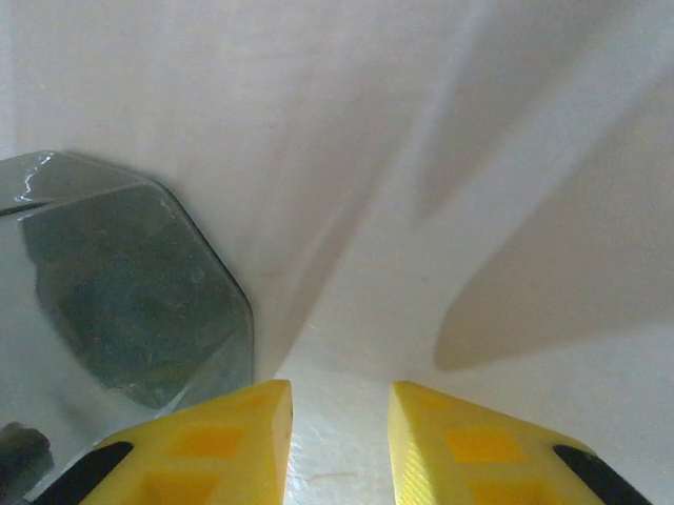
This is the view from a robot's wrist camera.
depth to the spot at pixel column 414, row 183:
8 cm.
distance camera to the spot at pixel column 438, row 443:
6 cm.
the spot at pixel column 367, row 193 distance to camera:
8 cm.
spatial distance the spot at pixel column 438, row 443 to the spot at pixel column 414, row 183:
4 cm.
camera-to-spot at pixel column 403, row 310 distance:
9 cm.
depth at the spot at pixel column 538, row 422:
8 cm.
the spot at pixel column 339, row 86 depth:
7 cm.
